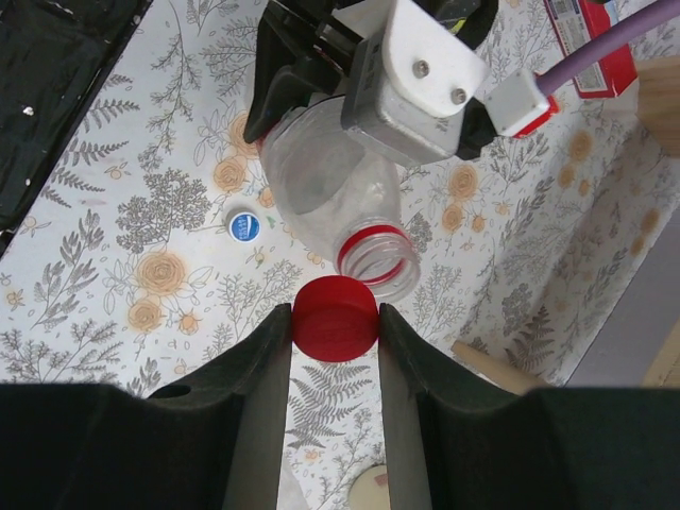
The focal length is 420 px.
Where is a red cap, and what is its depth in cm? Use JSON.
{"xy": [336, 324], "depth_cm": 13.6}
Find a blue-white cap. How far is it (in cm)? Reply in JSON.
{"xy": [244, 223], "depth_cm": 37.2}
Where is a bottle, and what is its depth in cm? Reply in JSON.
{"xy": [334, 188], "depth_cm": 18.4}
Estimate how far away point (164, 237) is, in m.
0.36
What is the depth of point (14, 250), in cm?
32.2
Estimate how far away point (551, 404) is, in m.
0.03
